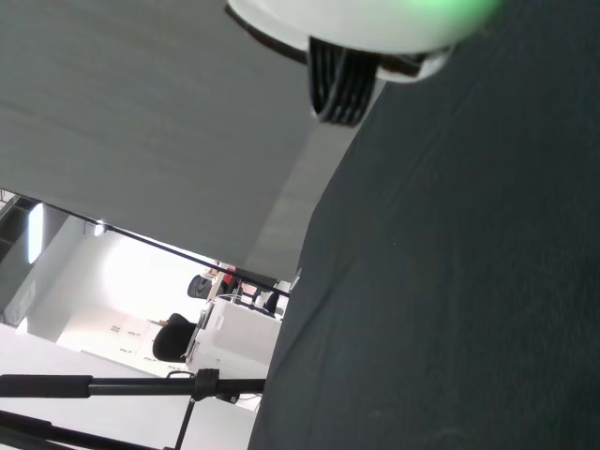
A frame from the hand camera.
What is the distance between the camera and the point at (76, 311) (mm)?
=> 6287 mm.
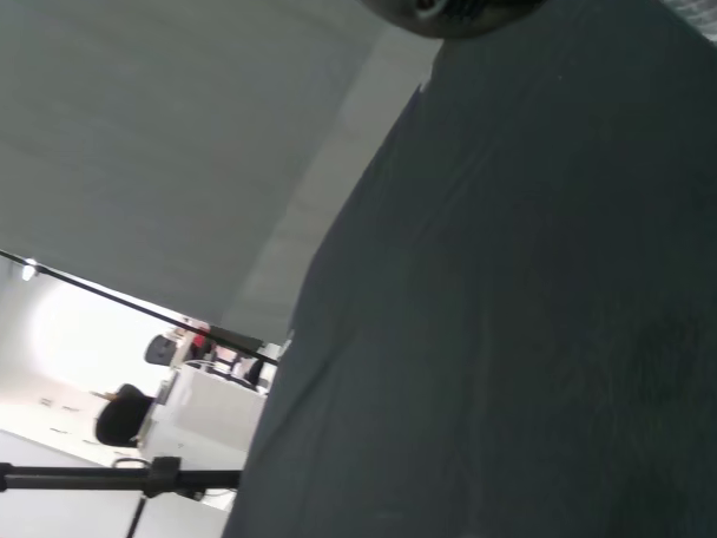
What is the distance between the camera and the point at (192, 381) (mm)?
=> 2585 mm.
